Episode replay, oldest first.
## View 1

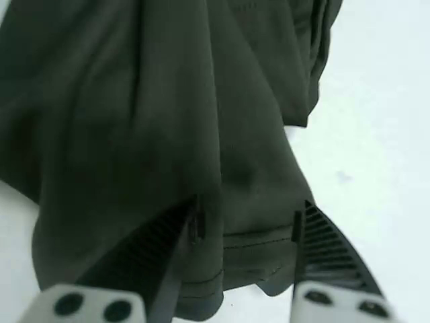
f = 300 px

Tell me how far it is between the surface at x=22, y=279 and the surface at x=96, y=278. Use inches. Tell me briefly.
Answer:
Estimated: 4 inches.
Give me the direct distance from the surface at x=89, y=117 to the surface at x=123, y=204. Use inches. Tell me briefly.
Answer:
Roughly 2 inches.
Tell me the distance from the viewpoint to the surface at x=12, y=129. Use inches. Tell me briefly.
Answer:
Estimated at 6 inches.
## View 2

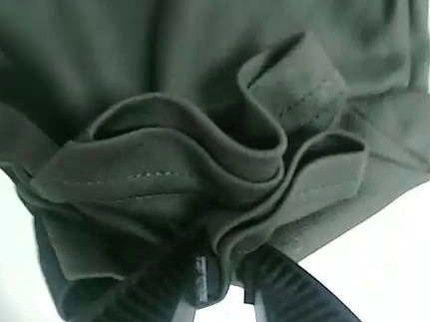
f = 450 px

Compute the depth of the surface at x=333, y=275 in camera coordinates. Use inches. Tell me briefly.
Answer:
Estimated at 8 inches.
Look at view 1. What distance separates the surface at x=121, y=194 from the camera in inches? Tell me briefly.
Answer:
6 inches.
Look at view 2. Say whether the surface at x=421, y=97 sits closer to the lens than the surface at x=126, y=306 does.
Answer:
Nope.
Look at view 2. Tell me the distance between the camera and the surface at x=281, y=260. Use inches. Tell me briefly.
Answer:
5 inches or so.
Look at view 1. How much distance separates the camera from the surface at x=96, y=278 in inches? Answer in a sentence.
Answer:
I'd estimate 3 inches.
